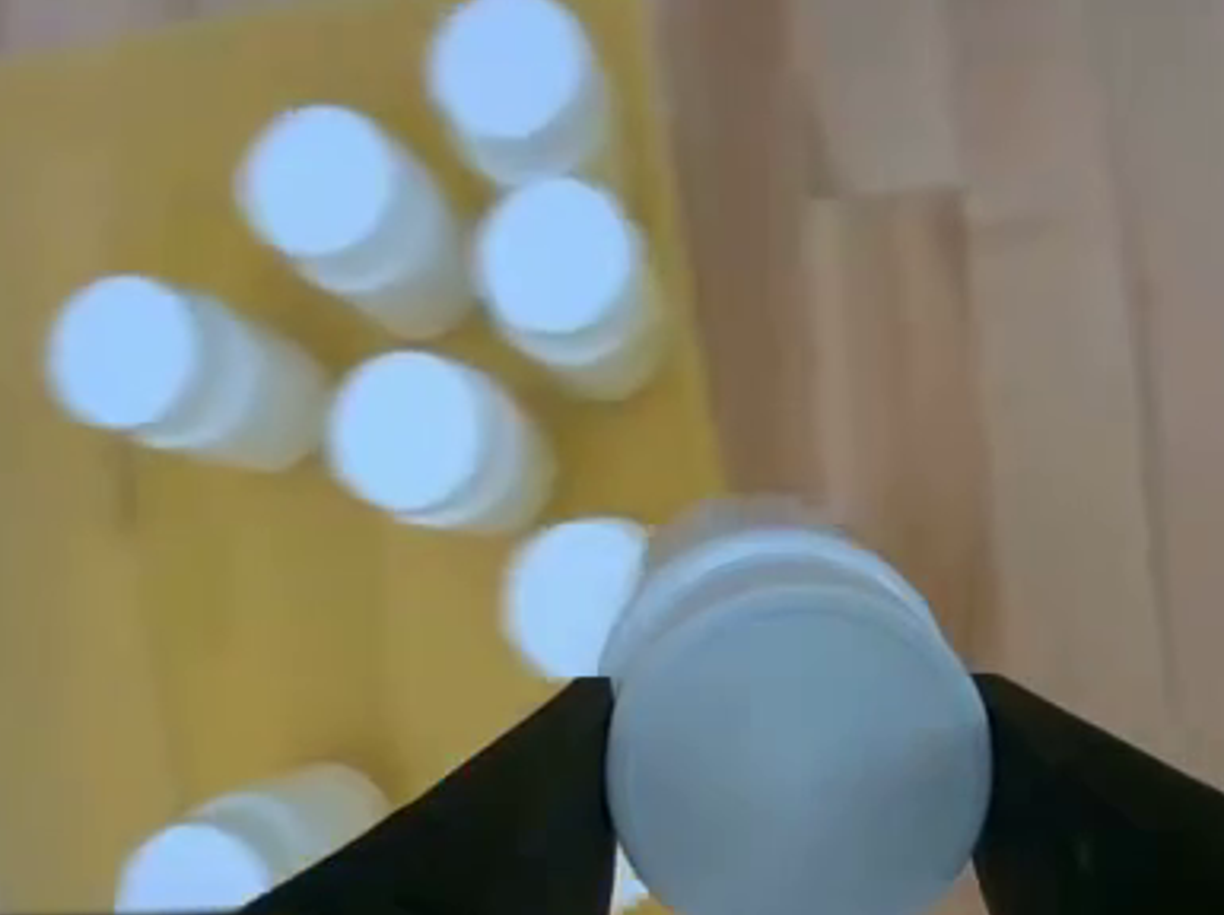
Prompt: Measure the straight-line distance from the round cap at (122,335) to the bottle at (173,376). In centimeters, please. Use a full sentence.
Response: Taking depth into account, the round cap at (122,335) and the bottle at (173,376) are 1.6 cm apart.

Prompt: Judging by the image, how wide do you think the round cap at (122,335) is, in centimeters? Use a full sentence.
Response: The span of the round cap at (122,335) from edge to edge is 3.7 cm.

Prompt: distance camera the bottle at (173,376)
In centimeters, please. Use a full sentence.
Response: The distance between the lens and the bottle at (173,376) is 23.4 cm.

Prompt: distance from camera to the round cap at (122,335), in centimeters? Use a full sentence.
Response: The distance from the camera to the round cap at (122,335) is 23.5 cm.

